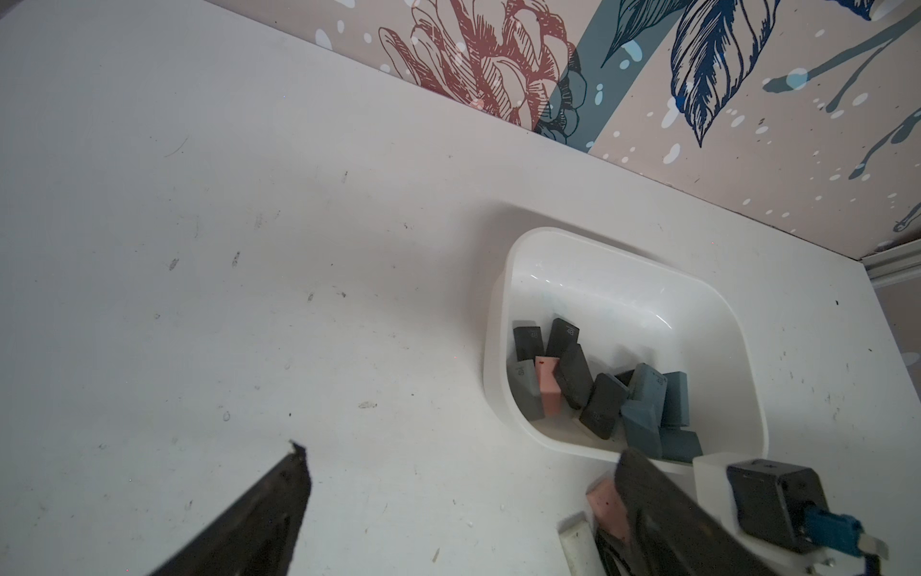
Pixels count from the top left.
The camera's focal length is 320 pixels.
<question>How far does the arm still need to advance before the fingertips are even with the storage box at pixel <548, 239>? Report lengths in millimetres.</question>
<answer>204 millimetres.</answer>
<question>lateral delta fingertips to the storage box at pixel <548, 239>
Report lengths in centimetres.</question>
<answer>Close to 7.9 centimetres to the right.</answer>
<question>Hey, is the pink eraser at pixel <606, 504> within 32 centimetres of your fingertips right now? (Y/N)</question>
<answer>Y.</answer>
